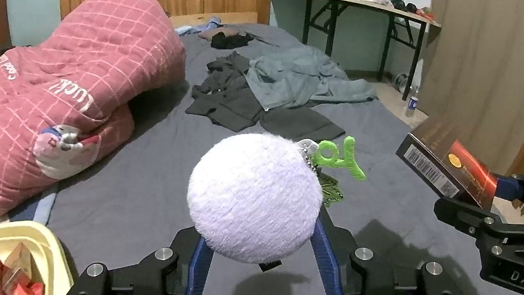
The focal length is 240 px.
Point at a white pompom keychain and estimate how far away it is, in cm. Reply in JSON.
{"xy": [255, 191], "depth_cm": 8.3}
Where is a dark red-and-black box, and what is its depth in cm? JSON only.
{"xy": [432, 150], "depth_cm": 14.5}
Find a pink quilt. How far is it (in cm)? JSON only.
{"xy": [119, 43], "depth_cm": 39.9}
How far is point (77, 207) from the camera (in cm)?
30.1
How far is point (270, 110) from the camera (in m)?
0.518
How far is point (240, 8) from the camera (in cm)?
142.0
